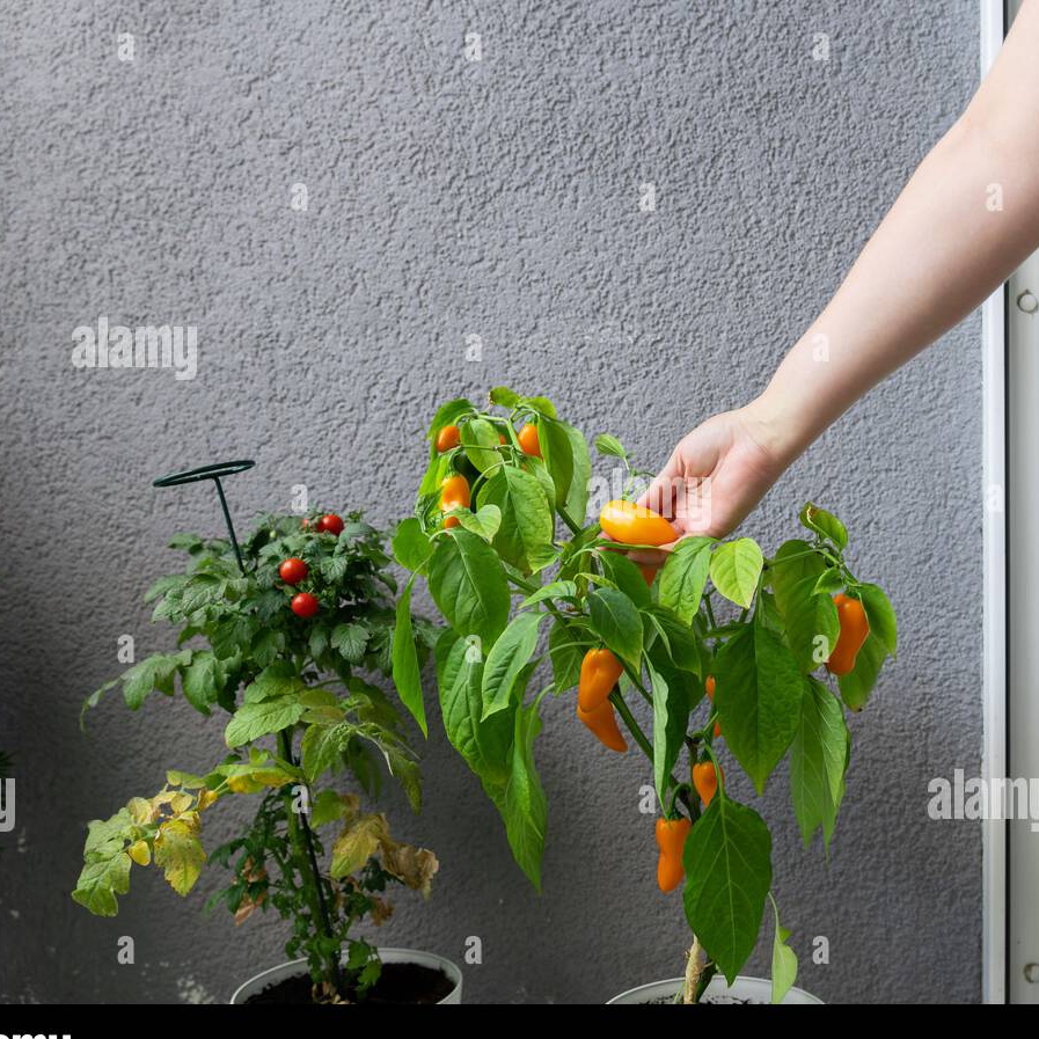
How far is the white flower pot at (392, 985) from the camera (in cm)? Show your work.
Edges: (243, 982), (463, 981)
True span ≈ 23.3 cm
Span in the image = √((463 - 243)² + (982 - 981)²) = 220 px
Focal length ≈ 980 px
Distance from the camera = focal length · true span / span in the image = 980 · 23.3 / 220 = 103.8 cm
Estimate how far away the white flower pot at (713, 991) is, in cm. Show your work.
Edges: (606, 1000), (821, 999)
True span ≈ 20.5 cm
Span in the image = √((821 - 606)² + (1000 - 999)²) = 215 px
Distance from the camera = focal length · true span / span in the image = 980 · 20.5 / 215 = 93.4 cm
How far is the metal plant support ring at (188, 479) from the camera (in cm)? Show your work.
Edges: (245, 459), (245, 573)
True span ≈ 10.5 cm
Span in the image = 573 - 459 = 114 px
Distance from the camera = focal length · true span / span in the image = 980 · 10.5 / 114 = 90.3 cm
